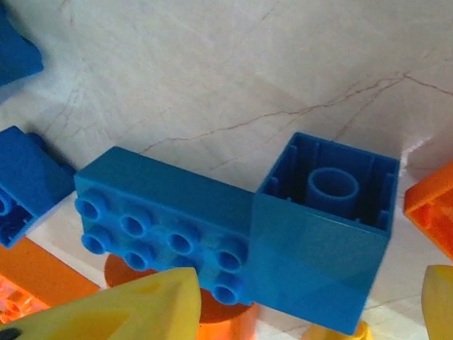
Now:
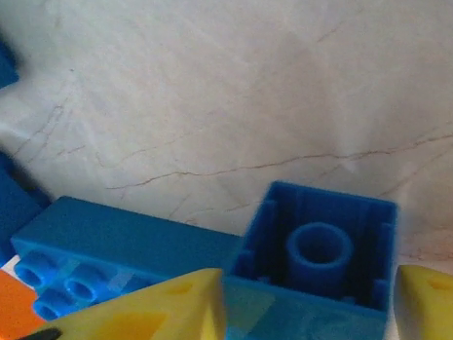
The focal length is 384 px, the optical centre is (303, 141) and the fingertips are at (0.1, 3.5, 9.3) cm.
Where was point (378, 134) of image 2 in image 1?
[317, 91]
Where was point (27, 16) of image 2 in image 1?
[49, 18]
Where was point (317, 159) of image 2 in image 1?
[274, 116]
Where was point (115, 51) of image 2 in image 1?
[114, 40]
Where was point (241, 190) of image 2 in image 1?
[219, 149]
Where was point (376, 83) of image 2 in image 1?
[309, 48]
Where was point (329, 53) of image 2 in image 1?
[271, 27]
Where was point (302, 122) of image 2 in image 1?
[259, 86]
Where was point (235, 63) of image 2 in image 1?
[203, 42]
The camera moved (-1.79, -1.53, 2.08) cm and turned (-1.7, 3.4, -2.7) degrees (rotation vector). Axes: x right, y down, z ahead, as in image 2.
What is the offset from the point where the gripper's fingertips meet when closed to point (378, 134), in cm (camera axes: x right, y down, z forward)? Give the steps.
In image 1: (317, 91)
Lens distortion: small
With the camera's turn undone = (317, 91) rotated by (1.7, -3.4, 2.7) degrees = (297, 80)
Disparity in x = 297 - 378 = -81 px
Pixels from centre = 297 - 303 = -6 px
Depth = (focal length · move right - pixels from centre · move ahead) / disparity = (384 · (-1.79) - (-6) · 2.08) / (-81) = (-687.36 - (-12.48)) / (-81) = -674.88 / (-81) = 8.3 cm
Right of the camera = (x - centre x) · depth / focal length = (378 - 303) · 8.3 / 384 = 1.6 cm
Down from the camera = (y - centre y) · depth / focal length = (134 - 141) · 8.3 / 384 = -0.2 cm
Offset = (right, down, depth) - fingertips = (1.6, -0.2, 8.3) - (0.1, 3.5, 9.3) = (1.5, -3.7, -1.0) cm
Would closing now pinch that exact spot? no
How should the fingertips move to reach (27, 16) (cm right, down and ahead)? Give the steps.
In image 1: (49, 18)
Lens distortion: small
With the camera's turn undone = (49, 18) rotated by (1.7, -3.4, 2.7) degrees = (19, -13)
Disparity in y = -13 - 16 = -29 px
Pixels from centre = -13 - 141 = -154 px
Depth = (focal length · move down - pixels from centre · move ahead) / disparity = (384 · (-1.53) - (-154) · 2.08) / (-29) = (-587.52 - (-320.32)) / (-29) = -267.2 / (-29) = 9.2 cm
Right of the camera = (x - centre x) · depth / focal length = (27 - 303) · 9.2 / 384 = -6.6 cm
Down from the camera = (y - centre y) · depth / focal length = (16 - 141) · 9.2 / 384 = -3.0 cm
Offset = (right, down, depth) - fingertips = (-6.6, -3.0, 9.2) - (0.1, 3.5, 9.3) = (-6.7, -6.5, -0.1) cm
Would closing now pinch that exact spot? no
